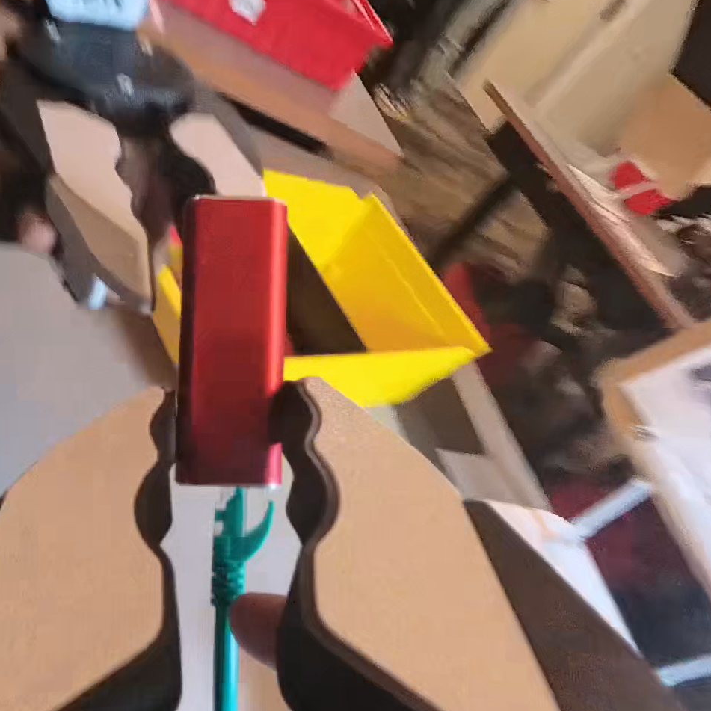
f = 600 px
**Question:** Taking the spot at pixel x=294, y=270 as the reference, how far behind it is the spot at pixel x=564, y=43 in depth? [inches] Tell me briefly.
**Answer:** Approximately 194.8 inches.

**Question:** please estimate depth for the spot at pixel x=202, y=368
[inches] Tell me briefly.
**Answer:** It's 5.0 inches away.

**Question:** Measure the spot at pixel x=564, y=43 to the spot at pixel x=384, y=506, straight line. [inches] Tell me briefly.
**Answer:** It comes to 240.8 inches.

